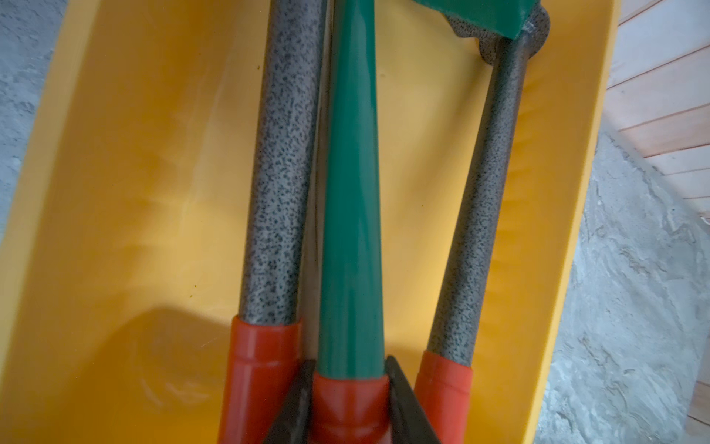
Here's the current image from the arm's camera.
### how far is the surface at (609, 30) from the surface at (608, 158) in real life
~18.8 centimeters

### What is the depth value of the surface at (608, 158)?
~27.2 centimeters

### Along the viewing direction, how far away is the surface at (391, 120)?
~18.2 centimeters

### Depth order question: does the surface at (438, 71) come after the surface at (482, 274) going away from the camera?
yes

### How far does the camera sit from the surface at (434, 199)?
~19.7 centimeters

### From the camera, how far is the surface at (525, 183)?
~17.0 centimeters

